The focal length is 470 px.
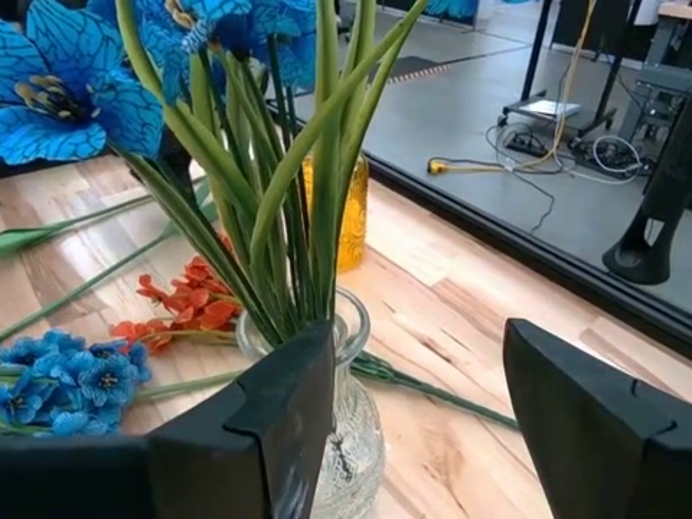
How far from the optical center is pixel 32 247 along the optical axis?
1.492 feet

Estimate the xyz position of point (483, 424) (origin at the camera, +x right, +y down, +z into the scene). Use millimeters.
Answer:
(92, 110, 303)

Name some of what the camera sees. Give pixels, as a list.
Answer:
- clear vase (359, 444)

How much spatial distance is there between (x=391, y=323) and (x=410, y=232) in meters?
0.138

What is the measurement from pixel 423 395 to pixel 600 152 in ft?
8.879

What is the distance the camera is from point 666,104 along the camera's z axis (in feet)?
7.725

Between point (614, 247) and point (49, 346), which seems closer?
point (49, 346)

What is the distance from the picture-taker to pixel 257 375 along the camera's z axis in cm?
7.6

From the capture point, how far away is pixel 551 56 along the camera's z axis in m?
3.580

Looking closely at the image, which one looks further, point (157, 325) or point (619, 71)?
point (619, 71)

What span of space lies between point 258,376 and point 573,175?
9.003 ft

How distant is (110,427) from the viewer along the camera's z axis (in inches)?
11.35

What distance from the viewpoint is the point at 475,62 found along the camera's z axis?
13.609 feet

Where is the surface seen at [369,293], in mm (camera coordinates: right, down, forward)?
(22, 30, 409)

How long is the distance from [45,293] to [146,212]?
5.33 inches

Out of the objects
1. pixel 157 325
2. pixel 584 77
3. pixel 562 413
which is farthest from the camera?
pixel 584 77

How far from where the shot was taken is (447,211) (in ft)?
1.665

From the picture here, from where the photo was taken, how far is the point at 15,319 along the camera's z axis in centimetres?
37.7
